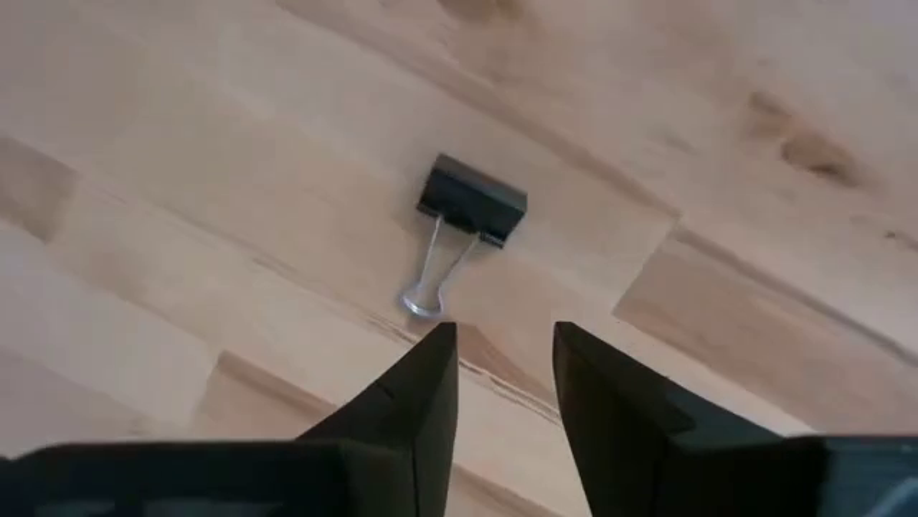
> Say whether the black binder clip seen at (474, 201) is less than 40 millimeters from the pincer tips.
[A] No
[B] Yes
A
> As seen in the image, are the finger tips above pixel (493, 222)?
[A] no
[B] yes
A
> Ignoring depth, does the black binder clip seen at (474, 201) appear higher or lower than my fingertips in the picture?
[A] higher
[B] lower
A
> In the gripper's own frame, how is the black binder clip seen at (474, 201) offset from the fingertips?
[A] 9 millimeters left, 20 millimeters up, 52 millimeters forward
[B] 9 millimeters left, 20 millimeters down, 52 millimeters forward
A
